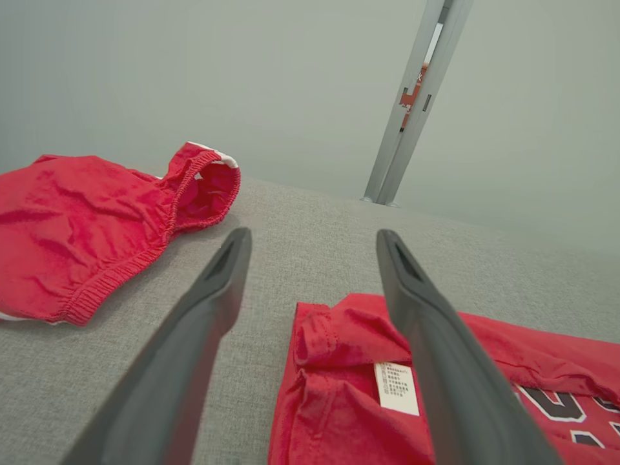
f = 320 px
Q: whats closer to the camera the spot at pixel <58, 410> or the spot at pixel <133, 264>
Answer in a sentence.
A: The spot at pixel <58, 410> is closer to the camera.
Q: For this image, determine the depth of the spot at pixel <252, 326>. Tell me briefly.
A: Roughly 9.1 inches.
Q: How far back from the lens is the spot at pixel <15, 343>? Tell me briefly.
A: Somewhere near 7.3 inches.
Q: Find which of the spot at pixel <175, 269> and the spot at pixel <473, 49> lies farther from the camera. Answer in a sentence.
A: My answer is the spot at pixel <473, 49>.
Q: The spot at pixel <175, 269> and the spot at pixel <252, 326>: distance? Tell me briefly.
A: roughly 3.4 inches
